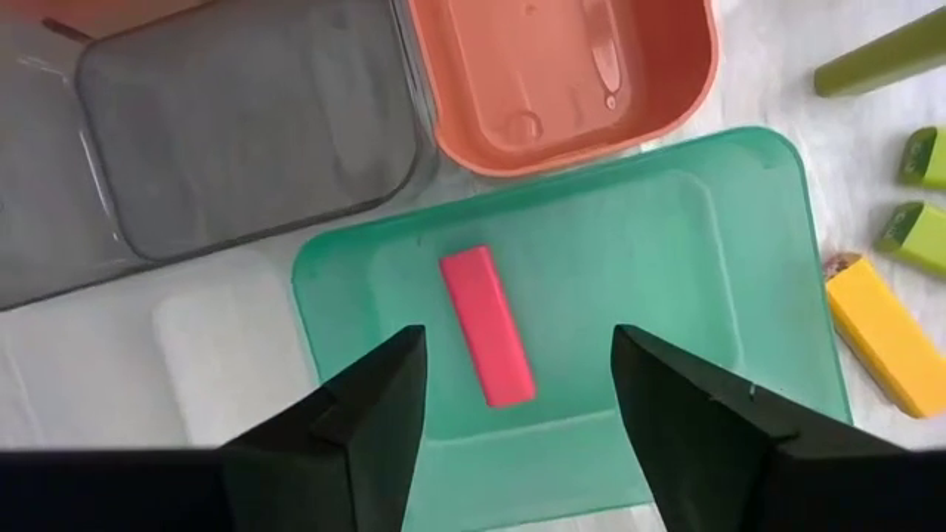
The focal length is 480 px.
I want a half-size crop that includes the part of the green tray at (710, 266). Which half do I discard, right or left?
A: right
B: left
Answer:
B
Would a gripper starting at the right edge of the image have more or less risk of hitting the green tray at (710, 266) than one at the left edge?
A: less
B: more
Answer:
B
